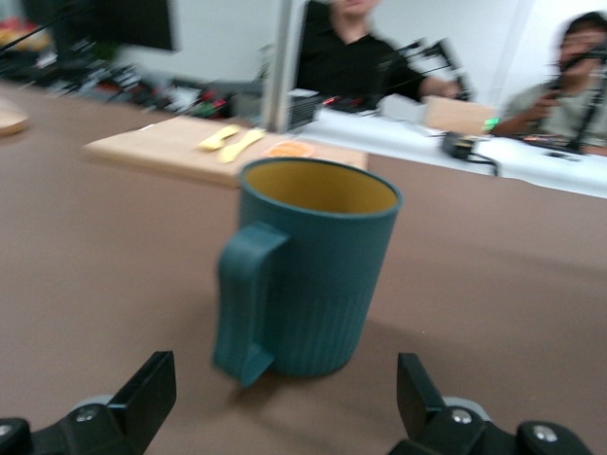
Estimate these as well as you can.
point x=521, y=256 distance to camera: 15 inches.
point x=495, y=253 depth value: 15 inches.
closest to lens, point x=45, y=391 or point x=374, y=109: Point x=45, y=391.
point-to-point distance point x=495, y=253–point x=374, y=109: 41 inches.
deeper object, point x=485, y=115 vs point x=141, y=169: Point x=485, y=115.
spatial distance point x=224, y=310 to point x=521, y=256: 13 inches.
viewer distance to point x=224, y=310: 6 inches.
